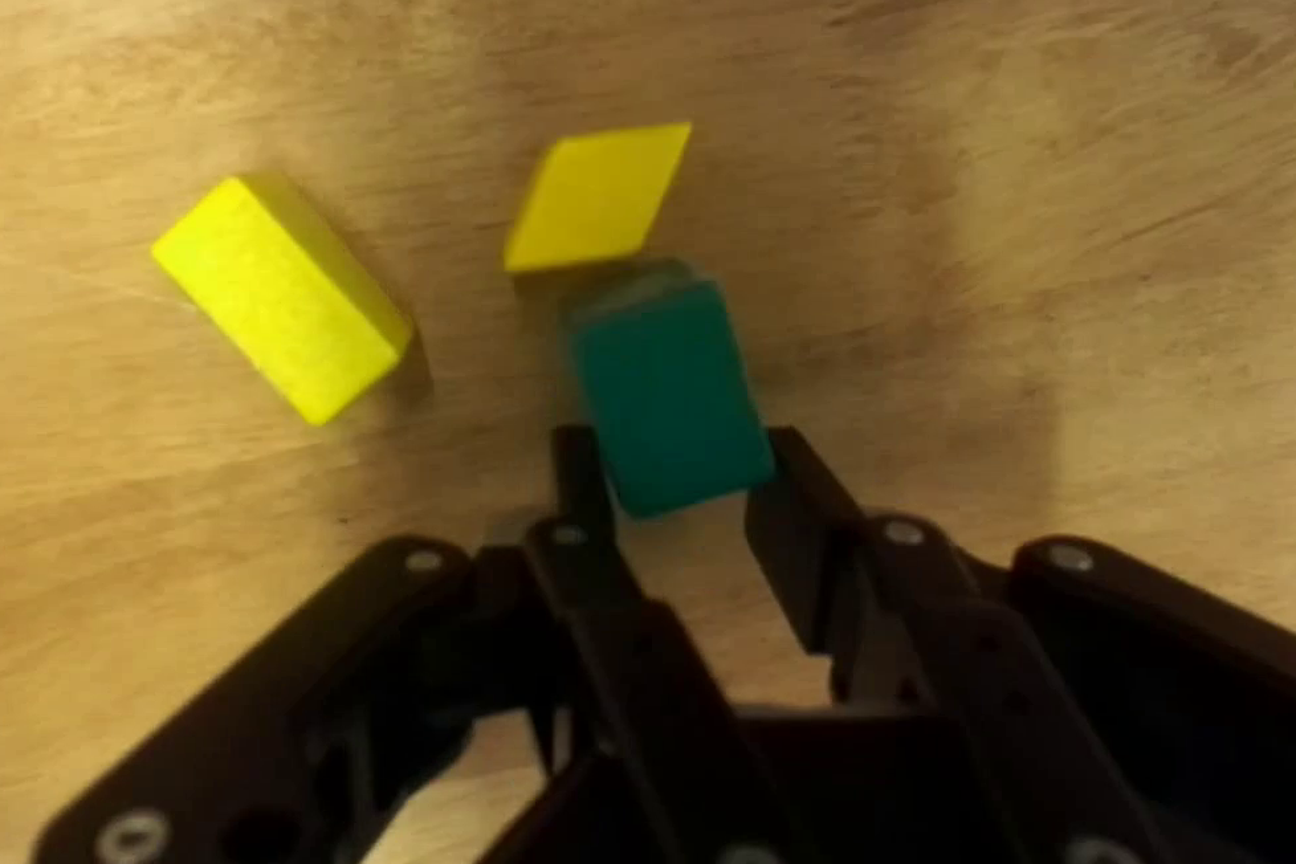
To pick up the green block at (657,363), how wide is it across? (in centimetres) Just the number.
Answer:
2.4
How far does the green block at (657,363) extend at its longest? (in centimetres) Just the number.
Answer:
3.6
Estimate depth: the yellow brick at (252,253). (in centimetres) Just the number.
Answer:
14.3
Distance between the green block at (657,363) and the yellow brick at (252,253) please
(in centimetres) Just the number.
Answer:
6.2
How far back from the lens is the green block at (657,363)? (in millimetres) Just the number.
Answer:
144
